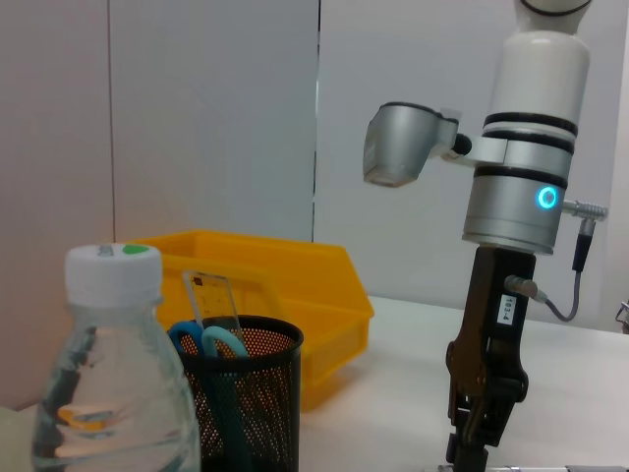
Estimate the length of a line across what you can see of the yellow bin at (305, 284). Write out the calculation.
Actual span ≈ 23.2 cm
Opposite edges: (164, 236), (363, 351)
Apparent span = √((363 − 164)² + (351 − 236)²) = 230 px
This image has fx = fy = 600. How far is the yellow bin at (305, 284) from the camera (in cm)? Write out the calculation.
Distance from the camera = focal length × actual span ÷ apparent span = 600 × 23.2 ÷ 230 = 60.5 cm
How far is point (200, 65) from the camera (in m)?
0.650
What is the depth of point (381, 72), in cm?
84.9
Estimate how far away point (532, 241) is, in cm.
34.1
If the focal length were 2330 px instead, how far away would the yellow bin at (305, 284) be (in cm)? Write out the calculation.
Distance from the camera = focal length × actual span ÷ apparent span = 2330 × 23.2 ÷ 230 = 235.0 cm
